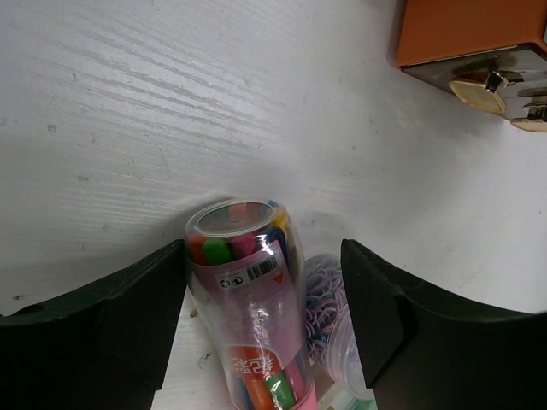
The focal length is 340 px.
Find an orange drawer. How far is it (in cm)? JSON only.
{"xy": [466, 29], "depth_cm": 16.1}
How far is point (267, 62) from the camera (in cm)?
15.8
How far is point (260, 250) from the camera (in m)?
0.126
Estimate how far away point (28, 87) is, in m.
0.112
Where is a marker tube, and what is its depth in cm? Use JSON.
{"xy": [249, 291], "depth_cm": 12.8}
